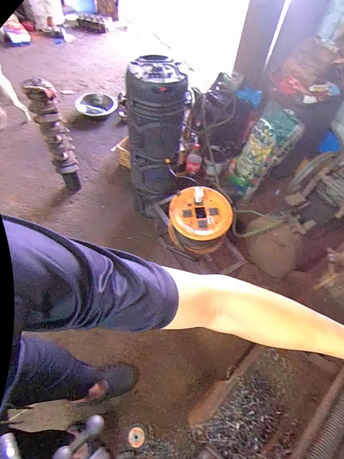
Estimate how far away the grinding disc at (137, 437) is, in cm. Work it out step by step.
Edge pixels: (136, 426), (136, 448)
Actual span ≈ 9.7 cm
Span in the image = 448 - 426 = 22 px
Focal length ≈ 250 px
Distance from the camera = focal length · actual span / span in the image = 250 · 9.7 / 22 = 110.2 cm
